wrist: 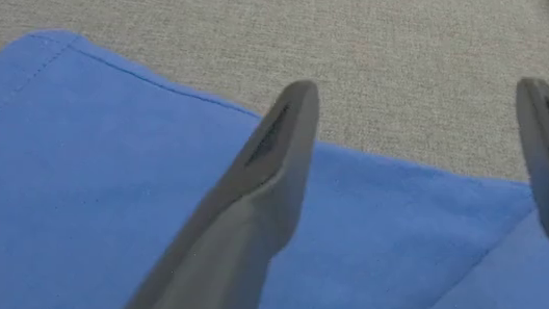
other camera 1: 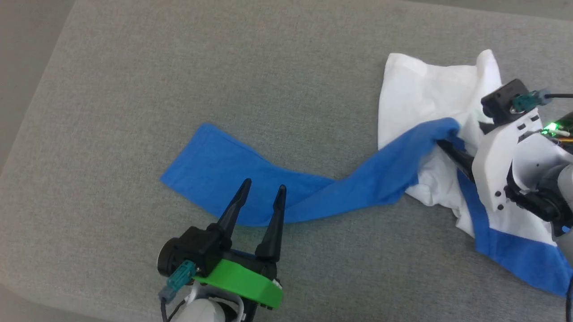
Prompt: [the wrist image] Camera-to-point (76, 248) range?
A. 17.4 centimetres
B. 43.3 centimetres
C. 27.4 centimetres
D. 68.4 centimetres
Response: A

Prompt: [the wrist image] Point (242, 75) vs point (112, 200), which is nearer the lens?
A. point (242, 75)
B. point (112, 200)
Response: B

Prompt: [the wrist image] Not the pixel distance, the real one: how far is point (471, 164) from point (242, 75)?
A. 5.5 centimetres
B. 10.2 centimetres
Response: B

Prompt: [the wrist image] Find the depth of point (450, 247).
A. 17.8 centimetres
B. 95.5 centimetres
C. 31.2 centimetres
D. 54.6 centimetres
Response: A

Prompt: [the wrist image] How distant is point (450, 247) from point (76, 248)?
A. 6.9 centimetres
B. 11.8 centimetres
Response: B

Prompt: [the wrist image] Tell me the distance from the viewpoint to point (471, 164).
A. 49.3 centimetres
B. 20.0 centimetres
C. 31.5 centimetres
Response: B

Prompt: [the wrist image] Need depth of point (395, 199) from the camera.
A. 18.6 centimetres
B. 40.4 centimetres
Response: A

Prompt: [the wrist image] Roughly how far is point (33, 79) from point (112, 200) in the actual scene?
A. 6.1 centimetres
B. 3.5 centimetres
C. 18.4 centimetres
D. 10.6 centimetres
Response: A

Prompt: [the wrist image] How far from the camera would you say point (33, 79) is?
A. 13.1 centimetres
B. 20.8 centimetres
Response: B

